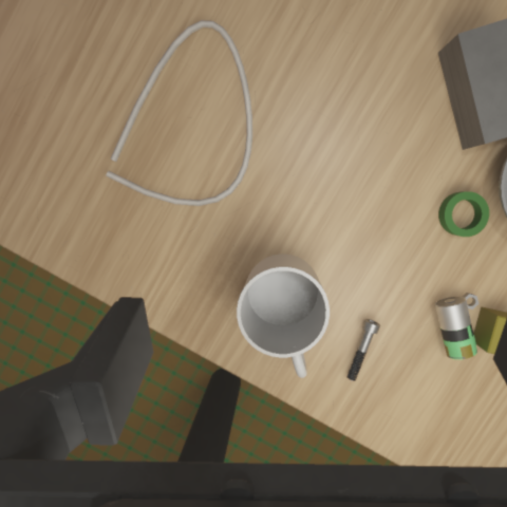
From the tips of the fingers, how far forward along the approach axis is the nut seen at (473, 302)?
Roughly 12.1in.
How far does the bolt seen at (362, 348) sit to either side of the jaws?
Right: 2.6in.
Give me the in-plane correction for aiming the gripper at the block seen at (486, 85).
Right: 6.8in, up: 0.1in.
Would you need to slide right to line up with the battery seen at (456, 327)? True or false?
True.
Tell me the gap between the fingertips and the block seen at (489, 329).
Roughly 16.1in.
Still short of the surface at (115, 64) after the jaws advance 20in straight ahead? True or false?
False.
I want to point straight at the bolt seen at (362, 348). In my camera view, up or down?
Down.
